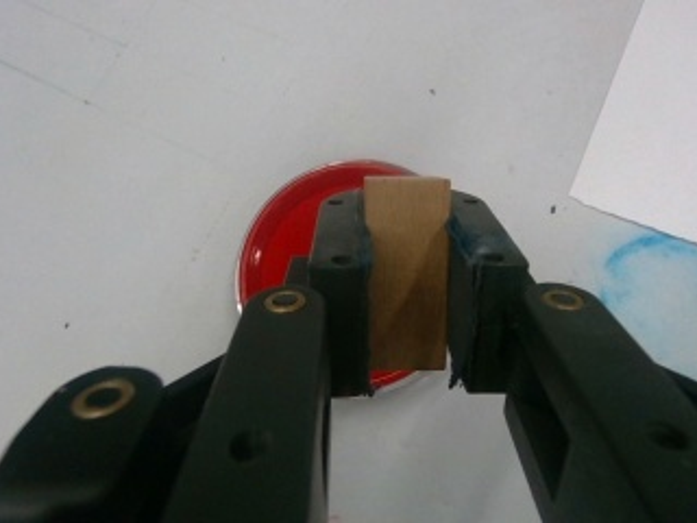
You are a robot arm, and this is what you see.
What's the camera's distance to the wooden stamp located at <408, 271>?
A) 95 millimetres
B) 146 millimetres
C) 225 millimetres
A)
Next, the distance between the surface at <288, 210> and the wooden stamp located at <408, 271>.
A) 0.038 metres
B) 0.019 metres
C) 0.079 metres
C)
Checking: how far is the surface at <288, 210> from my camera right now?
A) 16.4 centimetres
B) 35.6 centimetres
A)
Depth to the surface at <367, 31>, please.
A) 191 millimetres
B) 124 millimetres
A)
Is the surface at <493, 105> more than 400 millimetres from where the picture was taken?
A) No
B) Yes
A)
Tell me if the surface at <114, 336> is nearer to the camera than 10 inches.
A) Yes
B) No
A)
